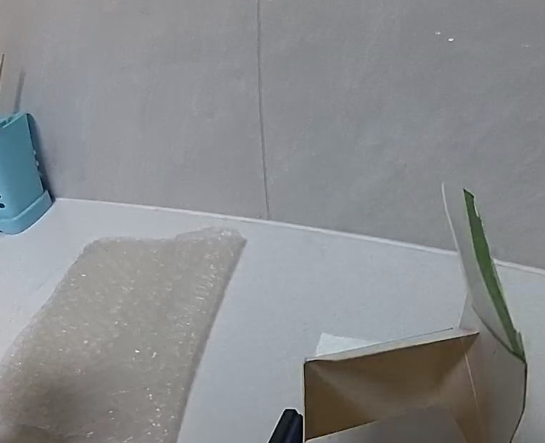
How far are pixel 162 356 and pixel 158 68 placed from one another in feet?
0.842

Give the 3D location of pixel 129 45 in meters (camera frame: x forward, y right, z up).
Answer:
(0.391, -0.147, 0.173)

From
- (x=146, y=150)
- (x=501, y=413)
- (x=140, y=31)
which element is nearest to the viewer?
(x=501, y=413)

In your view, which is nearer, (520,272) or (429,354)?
(429,354)

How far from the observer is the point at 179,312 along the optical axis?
1.120ft

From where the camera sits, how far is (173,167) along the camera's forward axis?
1.473 feet

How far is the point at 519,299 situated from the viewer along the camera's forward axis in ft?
1.015

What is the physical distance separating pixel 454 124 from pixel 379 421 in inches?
10.88

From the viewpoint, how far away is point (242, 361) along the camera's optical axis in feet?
0.960

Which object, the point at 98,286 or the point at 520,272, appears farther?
the point at 98,286

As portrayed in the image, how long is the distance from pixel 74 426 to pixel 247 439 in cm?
12.8

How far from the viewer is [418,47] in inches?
11.54

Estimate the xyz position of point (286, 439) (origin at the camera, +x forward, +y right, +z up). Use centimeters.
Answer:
(9.6, 0.1, -5.1)

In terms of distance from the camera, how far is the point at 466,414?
0.283 feet

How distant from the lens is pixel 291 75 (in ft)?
1.140

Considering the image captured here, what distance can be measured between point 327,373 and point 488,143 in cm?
27.2

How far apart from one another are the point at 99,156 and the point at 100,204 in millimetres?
64

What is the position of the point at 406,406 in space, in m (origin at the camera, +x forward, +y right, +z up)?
(0.091, 0.030, -0.042)

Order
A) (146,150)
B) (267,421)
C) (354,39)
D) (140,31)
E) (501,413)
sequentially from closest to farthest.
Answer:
(501,413), (267,421), (354,39), (140,31), (146,150)

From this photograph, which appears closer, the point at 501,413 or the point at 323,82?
the point at 501,413

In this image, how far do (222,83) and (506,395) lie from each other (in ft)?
1.151

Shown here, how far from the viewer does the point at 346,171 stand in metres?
0.372

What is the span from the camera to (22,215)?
0.499m
